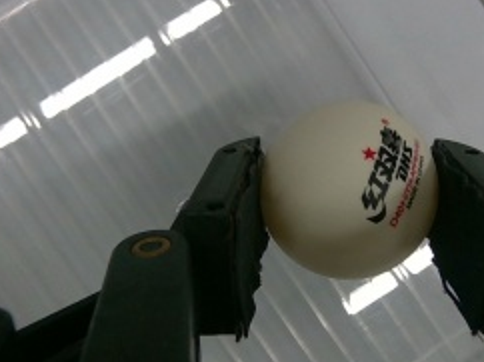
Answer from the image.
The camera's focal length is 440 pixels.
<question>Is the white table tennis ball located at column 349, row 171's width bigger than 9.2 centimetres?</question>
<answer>nope</answer>
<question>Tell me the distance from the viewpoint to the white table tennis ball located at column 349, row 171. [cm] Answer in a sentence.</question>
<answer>The depth is 8.5 centimetres.</answer>
